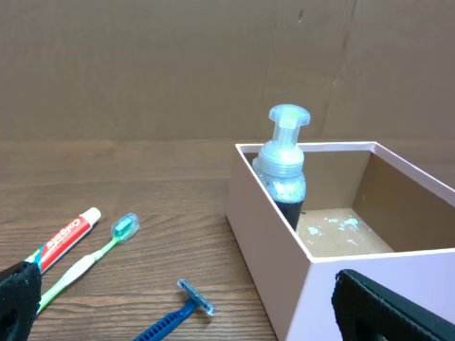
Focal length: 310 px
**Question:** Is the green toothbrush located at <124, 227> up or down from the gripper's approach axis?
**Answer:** In the gripper's frame, pointing straight at the green toothbrush located at <124, 227> requires the gripper to move down.

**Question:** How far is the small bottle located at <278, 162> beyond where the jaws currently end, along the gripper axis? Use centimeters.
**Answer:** The small bottle located at <278, 162> is 18.2 cm ahead.

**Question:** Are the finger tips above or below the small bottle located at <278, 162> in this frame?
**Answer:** In the frame, the finger tips are below the small bottle located at <278, 162>.

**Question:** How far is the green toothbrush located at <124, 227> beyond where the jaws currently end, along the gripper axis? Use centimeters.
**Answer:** The green toothbrush located at <124, 227> is 21.6 cm ahead.

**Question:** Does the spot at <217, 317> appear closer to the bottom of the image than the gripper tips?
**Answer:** Yes.

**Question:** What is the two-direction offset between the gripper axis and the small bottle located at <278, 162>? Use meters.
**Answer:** In the gripper's own frame, pointing the fingers straight at the small bottle located at <278, 162> calls for a shift of 0.083 m right and 0.042 m down.

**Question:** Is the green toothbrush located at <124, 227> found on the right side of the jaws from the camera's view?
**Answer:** no

